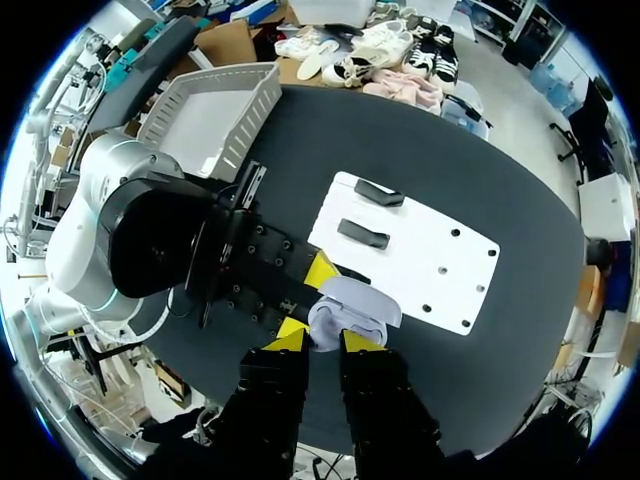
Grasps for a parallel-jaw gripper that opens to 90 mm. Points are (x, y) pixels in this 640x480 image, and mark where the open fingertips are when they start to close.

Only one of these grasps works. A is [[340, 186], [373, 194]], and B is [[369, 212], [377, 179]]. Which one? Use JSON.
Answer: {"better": "B", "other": "finger_hits_object"}

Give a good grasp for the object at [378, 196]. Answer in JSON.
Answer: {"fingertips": [[372, 210], [382, 185]]}

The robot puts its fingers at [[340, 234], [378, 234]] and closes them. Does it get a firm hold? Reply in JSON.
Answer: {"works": false, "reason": "too_narrow"}

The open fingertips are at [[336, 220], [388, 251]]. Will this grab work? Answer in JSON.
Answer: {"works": true}

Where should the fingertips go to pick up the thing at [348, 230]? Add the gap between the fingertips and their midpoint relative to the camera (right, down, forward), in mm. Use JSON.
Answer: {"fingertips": [[357, 249], [368, 221]], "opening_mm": 42, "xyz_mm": [53, -21, 288]}

